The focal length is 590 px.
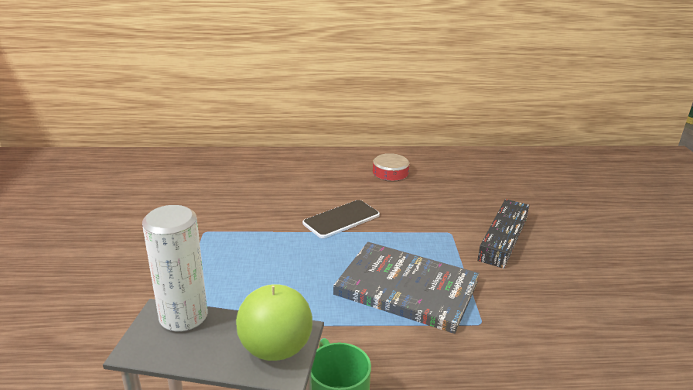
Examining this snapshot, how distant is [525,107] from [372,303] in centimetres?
82.0

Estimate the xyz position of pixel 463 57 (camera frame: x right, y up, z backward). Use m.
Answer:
(0.291, 0.341, -1.455)

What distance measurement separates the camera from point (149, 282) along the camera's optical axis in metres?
1.008

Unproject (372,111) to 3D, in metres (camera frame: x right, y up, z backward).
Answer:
(0.067, 0.217, -1.510)

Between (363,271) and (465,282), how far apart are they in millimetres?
175

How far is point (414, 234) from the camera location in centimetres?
115.9

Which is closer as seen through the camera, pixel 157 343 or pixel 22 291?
pixel 157 343

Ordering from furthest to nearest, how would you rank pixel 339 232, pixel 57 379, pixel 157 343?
pixel 339 232 > pixel 57 379 > pixel 157 343

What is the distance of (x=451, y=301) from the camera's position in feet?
3.122

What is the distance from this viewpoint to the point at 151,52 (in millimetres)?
1401

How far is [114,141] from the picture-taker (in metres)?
1.508

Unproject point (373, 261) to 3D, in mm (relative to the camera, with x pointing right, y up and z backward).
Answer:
(47, -119, -1040)

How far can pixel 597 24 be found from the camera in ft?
4.704

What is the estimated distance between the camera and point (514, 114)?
5.052 ft

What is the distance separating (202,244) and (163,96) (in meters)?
0.520

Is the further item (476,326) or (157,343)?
(476,326)

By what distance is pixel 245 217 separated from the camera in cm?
119.7

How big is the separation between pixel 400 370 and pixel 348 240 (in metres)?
0.339

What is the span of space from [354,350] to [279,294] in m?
0.228

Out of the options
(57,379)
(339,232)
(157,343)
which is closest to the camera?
(157,343)

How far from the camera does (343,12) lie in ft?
4.537

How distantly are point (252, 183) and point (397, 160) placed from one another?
13.38 inches
